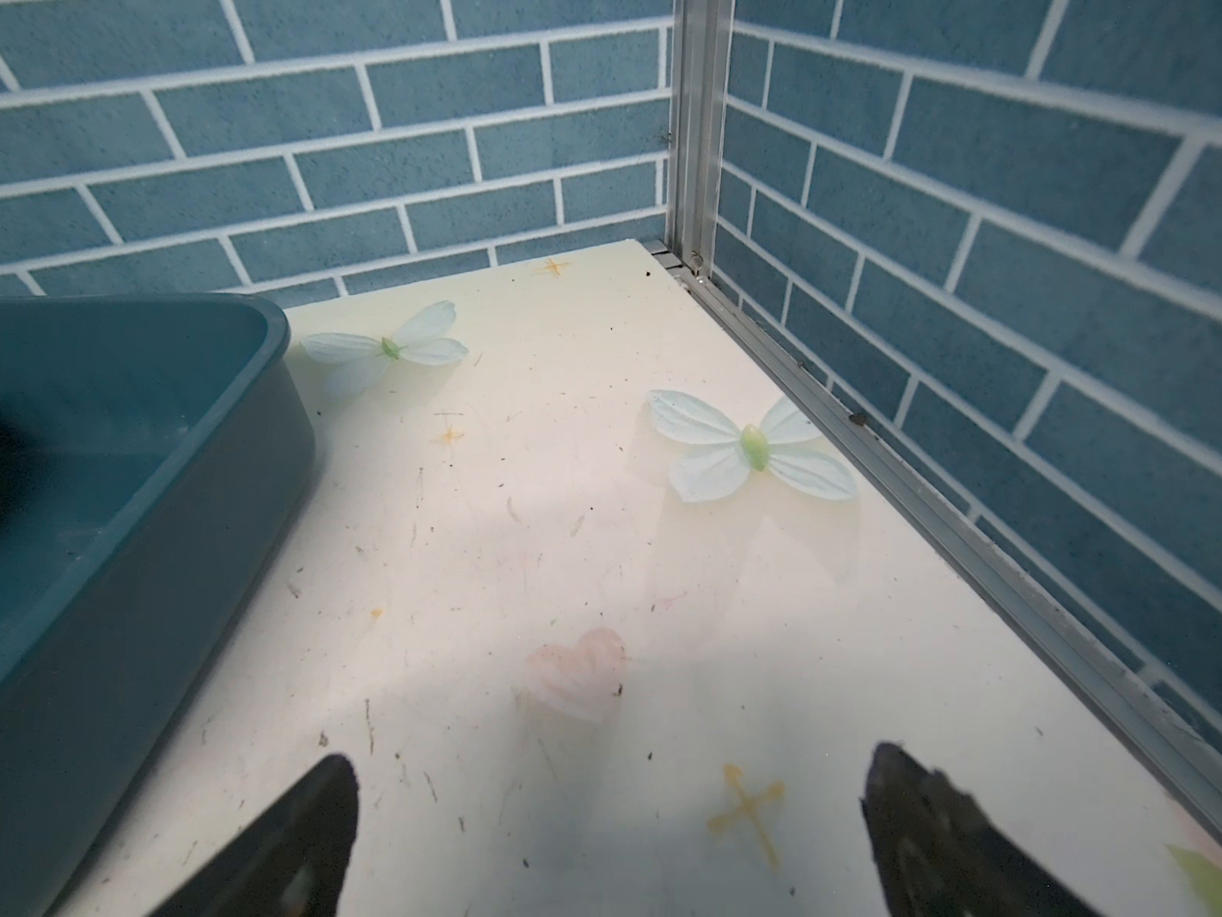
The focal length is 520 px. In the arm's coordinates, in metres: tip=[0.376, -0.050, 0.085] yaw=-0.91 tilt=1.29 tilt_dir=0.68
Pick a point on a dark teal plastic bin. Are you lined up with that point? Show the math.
Dark teal plastic bin: pixel (37, 641)
Where the gripper would land, going straight down: (613, 878)
Offset right in the image ≈ -0.135 m
Offset up in the image ≈ 0.032 m
Image right, in the arm's axes = (cos(yaw), sin(yaw)) = (cos(-0.91), sin(-0.91)) = (0.614, -0.790)
Image up, in the arm's axes = (-sin(yaw), cos(yaw)) = (0.790, 0.614)
Move = offset right × image right + offset up × image up = -0.135 × (0.614, -0.790) + 0.032 × (0.790, 0.614) = (-0.058, 0.126) m
Goal = tip + move = (0.376, -0.050) + (-0.058, 0.126) = (0.318, 0.076) m
Length of the move = √((-0.058)² + 0.126²) = 0.139 m
Lined up (within 0.02 m)? 0.139 ≥ 0.02, so no
